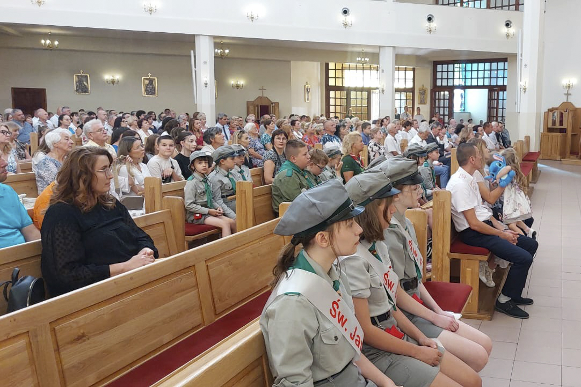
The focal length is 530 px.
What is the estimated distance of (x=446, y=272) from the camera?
414cm

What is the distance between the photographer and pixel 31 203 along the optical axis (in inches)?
176

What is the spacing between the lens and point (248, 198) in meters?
4.42

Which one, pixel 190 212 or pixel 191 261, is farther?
pixel 190 212

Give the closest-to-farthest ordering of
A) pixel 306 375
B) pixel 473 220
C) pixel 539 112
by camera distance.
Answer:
pixel 306 375
pixel 473 220
pixel 539 112

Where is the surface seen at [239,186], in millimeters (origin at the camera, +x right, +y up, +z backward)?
(-425, 58, -4418)

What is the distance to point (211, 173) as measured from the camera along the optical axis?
538cm

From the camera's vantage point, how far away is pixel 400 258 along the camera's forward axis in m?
2.81

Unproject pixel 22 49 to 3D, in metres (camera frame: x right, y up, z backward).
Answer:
(-8.10, 4.37, -16.14)

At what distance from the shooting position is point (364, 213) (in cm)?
243

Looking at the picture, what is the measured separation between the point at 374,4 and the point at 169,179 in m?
12.4

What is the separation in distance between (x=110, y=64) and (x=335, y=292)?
1740cm

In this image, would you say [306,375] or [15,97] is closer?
[306,375]

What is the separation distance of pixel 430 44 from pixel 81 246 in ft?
52.7

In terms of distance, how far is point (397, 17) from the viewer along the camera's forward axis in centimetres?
1645

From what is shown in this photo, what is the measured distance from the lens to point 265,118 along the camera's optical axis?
1081 cm

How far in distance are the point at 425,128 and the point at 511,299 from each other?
388 inches

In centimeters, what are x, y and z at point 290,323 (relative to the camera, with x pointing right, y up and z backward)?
(0, -39, -162)

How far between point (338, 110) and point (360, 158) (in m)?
14.7

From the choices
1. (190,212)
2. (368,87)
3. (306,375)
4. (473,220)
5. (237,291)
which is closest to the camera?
(306,375)

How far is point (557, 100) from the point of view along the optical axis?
1747 cm

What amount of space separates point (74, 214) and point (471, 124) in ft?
37.7

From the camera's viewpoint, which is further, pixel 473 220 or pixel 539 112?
pixel 539 112
